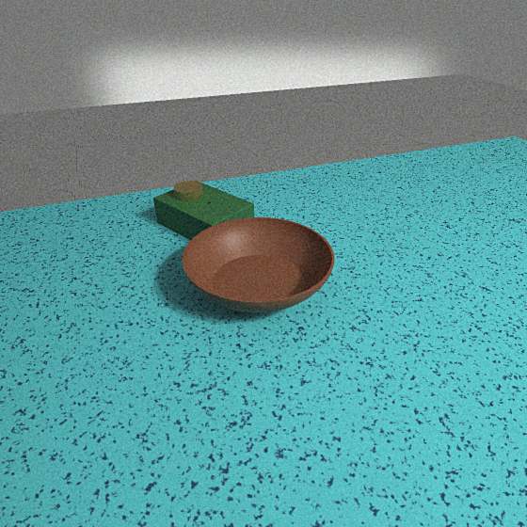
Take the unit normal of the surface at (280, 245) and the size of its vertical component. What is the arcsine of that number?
45 degrees
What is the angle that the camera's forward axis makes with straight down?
55 degrees
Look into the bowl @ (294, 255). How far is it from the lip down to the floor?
2 cm
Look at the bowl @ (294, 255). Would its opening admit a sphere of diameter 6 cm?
yes
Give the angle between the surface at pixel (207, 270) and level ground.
42 degrees
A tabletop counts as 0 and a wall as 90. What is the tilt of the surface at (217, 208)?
0 degrees
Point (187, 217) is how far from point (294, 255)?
9 cm
